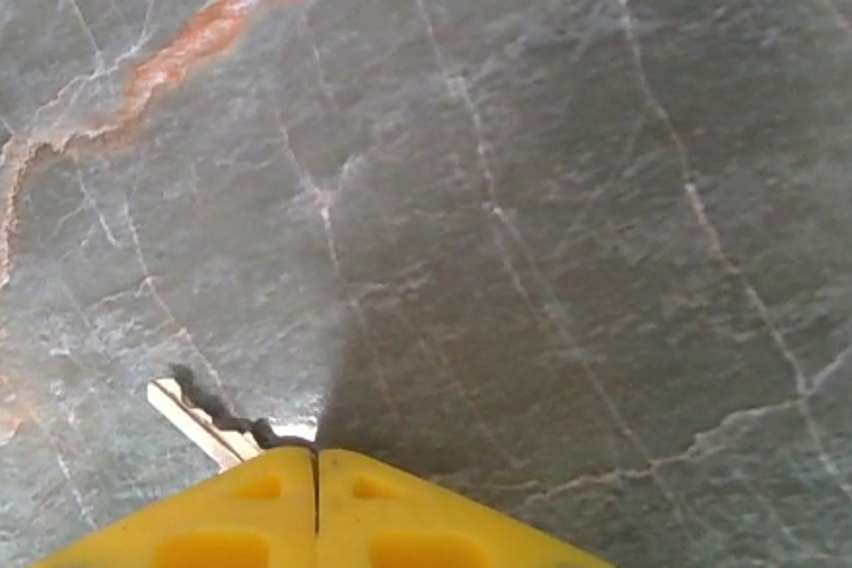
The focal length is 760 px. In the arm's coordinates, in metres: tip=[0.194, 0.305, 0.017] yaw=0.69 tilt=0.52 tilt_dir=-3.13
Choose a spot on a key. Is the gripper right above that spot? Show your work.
Key: pixel (195, 419)
Going straight down, the gripper lands at: (336, 476)
Offset right in the image ~ -0.021 m
Offset up in the image ~ 0.004 m
Image right, in the arm's axes = (cos(yaw), sin(yaw)) = (cos(0.69), sin(0.69)) = (0.771, 0.637)
Image up, in the arm's axes = (-sin(yaw), cos(yaw)) = (-0.637, 0.771)
Move = offset right * image right + offset up * image up = -0.021 * (0.771, 0.637) + 0.004 * (-0.637, 0.771) = (-0.019, -0.010) m
Goal = tip + move = (0.194, 0.305) + (-0.019, -0.010) = (0.175, 0.295) m
Length of the move = sqrt((-0.019)**2 + (-0.010)**2) = 0.021 m
Lined up (within 0.02 m)? 0.021 >= 0.02, so no
